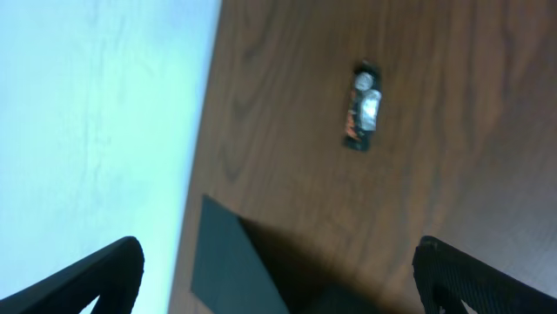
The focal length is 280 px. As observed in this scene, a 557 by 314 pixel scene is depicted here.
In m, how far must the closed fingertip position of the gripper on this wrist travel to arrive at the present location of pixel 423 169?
0.212

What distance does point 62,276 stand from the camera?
6.7 centimetres

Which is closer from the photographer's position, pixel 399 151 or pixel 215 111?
pixel 399 151

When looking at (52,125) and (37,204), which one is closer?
(52,125)

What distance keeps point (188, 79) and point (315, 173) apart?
0.777 ft

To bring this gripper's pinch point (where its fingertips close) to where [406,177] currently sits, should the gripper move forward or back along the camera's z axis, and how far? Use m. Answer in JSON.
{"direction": "forward", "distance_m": 0.172}

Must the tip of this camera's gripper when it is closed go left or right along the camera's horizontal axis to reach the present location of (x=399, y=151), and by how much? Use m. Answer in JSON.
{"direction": "right", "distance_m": 0.117}

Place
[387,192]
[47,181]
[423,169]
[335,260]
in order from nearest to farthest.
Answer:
[423,169], [387,192], [335,260], [47,181]

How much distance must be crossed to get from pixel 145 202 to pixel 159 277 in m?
0.180

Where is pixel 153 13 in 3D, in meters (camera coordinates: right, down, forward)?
(-0.154, -0.178, 0.352)

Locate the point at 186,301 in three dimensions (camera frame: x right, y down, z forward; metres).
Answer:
(-0.170, 0.277, 0.535)

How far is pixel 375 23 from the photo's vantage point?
26.7 centimetres

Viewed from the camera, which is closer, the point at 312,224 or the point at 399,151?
the point at 399,151

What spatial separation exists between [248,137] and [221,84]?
0.090 m

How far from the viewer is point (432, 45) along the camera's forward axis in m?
0.241

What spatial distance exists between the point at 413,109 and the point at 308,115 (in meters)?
0.112

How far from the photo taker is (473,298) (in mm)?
66

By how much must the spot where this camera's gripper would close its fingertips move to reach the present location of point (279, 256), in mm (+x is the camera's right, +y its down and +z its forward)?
(5, 100, 282)

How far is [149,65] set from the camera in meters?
0.373

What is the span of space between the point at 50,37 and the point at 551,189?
0.477 m

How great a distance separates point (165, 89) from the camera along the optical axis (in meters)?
0.401

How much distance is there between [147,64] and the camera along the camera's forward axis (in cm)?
37.2

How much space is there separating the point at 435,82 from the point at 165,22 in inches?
12.86

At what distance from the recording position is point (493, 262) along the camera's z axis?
0.233m

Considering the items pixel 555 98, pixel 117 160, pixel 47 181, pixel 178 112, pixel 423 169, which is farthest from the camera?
pixel 178 112

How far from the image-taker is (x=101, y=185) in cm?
39.5

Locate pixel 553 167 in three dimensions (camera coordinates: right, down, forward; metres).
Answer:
(0.202, 0.008, 0.204)
